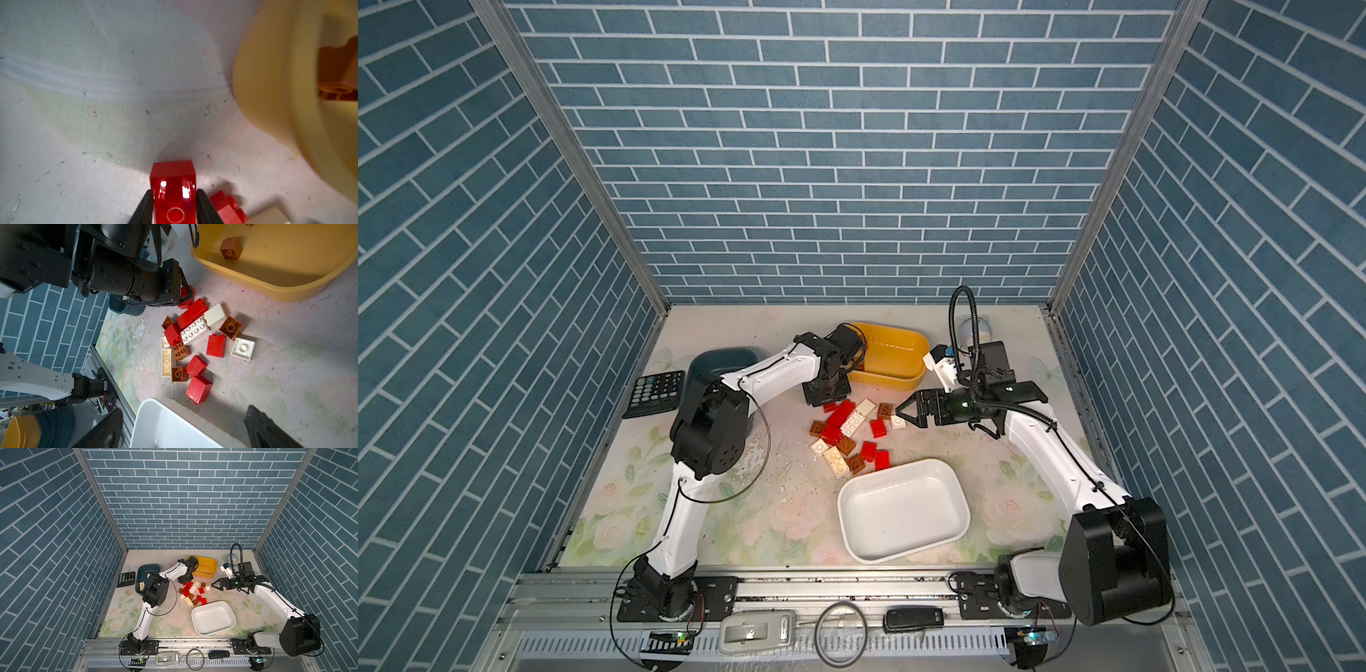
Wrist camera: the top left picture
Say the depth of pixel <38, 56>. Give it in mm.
91mm.

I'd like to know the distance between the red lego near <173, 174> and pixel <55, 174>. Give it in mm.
105mm.

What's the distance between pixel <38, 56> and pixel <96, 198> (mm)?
115mm.

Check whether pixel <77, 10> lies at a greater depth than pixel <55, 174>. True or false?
False.

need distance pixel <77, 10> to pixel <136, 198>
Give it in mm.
142mm.

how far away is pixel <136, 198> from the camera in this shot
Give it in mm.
112mm.

